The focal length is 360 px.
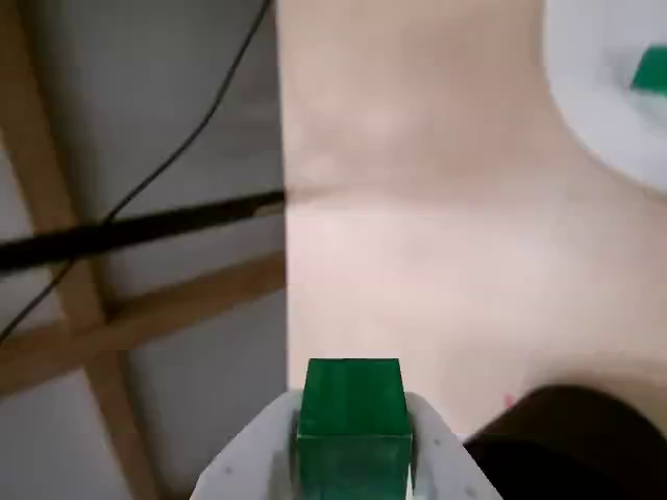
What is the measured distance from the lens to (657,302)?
20.8 centimetres

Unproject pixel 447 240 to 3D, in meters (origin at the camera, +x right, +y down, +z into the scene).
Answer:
(0.115, -0.027, 0.290)

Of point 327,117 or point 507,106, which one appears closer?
point 507,106

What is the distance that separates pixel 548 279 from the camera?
247 millimetres

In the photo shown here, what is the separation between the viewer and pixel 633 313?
0.22 m

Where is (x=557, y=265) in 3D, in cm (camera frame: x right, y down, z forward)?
(16.7, -0.6, 24.1)

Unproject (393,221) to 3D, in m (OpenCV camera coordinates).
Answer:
(0.079, -0.046, 0.321)

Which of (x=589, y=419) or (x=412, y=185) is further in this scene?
(x=412, y=185)

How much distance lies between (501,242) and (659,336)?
0.343 feet

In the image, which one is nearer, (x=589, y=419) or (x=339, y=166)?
(x=589, y=419)

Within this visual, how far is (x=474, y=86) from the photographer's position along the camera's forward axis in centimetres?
24.6

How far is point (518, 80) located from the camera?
22.9 cm

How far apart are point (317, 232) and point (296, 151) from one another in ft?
0.29

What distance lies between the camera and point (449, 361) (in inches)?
12.68

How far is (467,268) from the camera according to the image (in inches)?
11.20

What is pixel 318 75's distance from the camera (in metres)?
0.33

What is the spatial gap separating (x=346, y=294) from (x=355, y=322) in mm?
33

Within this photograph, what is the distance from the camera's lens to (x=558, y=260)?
0.24 m

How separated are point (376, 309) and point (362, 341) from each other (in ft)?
0.16

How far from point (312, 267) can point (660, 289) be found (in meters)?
0.29

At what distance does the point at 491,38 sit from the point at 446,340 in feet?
0.74
